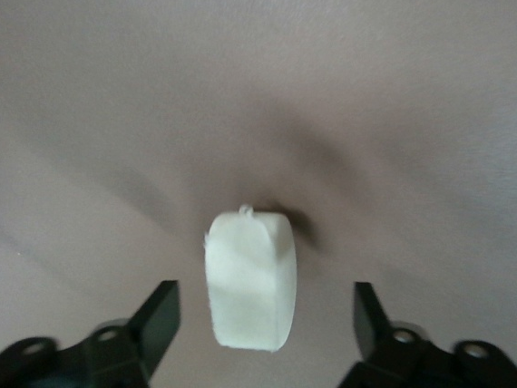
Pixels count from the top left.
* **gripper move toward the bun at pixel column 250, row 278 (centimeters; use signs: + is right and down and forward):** [-0.5, -1.9, -1.4]
